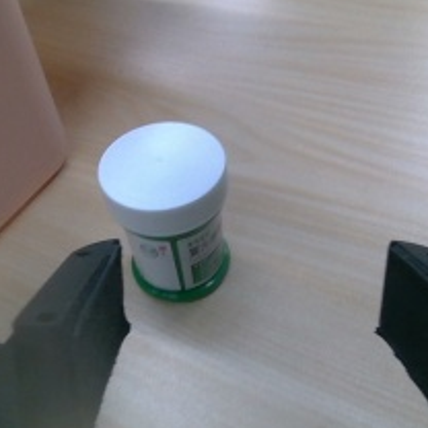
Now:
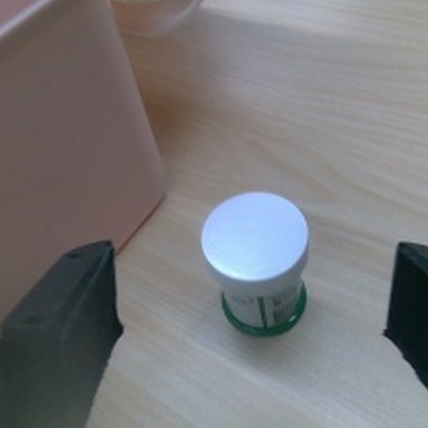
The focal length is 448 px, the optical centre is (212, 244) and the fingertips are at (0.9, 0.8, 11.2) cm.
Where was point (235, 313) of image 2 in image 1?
[148, 277]
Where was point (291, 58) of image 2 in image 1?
[204, 33]
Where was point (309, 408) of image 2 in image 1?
[240, 378]
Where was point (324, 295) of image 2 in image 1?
[249, 254]
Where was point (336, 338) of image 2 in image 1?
[264, 297]
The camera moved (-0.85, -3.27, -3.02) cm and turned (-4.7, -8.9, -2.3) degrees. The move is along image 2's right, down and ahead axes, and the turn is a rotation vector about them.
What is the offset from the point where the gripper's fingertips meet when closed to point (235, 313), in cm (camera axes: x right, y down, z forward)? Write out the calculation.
In image 1: (148, 277)
Lens distortion: small
Without the rotation = (148, 277) rotated by (4.7, 8.9, 2.3) degrees = (218, 239)
Parallax in y = 239 - 313 = -74 px
Pixels from centre = 239 - 244 = -5 px
Depth = (focal length * move down - pixels from centre * move ahead) / parallax = (448 * (-3.27) - (-5) * (-3.02)) / (-74) = (-1464.96 - 15.1) / (-74) = -1480.06 / (-74) = 20.0 cm
Right of the camera = (x - centre x) * depth / focal length = (235 - 212) * 20.0 / 448 = 1.0 cm
Down from the camera = (y - centre y) * depth / focal length = (313 - 244) * 20.0 / 448 = 3.1 cm
From the fingertips = (right, down, depth) - fingertips = (1.0, 3.1, 20.0) - (0.9, 0.8, 11.2) = (0.1, 2.3, 8.8) cm
Would closing now pinch that exact spot? no
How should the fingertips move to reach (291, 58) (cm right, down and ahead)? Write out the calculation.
In image 1: (204, 33)
Lens distortion: small
Without the rotation = (204, 33) rotated by (4.7, 8.9, 2.3) degrees = (285, -15)
Parallax in y = -15 - 58 = -73 px
Pixels from centre = -15 - 244 = -259 px
Depth = (focal length * move down - pixels from centre * move ahead) / parallax = (448 * (-3.27) - (-259) * (-3.02)) / (-73) = (-1464.96 - 782.18) / (-73) = -2247.14 / (-73) = 30.8 cm
Right of the camera = (x - centre x) * depth / focal length = (291 - 212) * 30.8 / 448 = 5.4 cm
Down from the camera = (y - centre y) * depth / focal length = (58 - 244) * 30.8 / 448 = -12.8 cm
From the fingertips = (right, down, depth) - fingertips = (5.4, -12.8, 30.8) - (0.9, 0.8, 11.2) = (4.5, -13.6, 19.6) cm
Would closing now pinch that exact spot? no
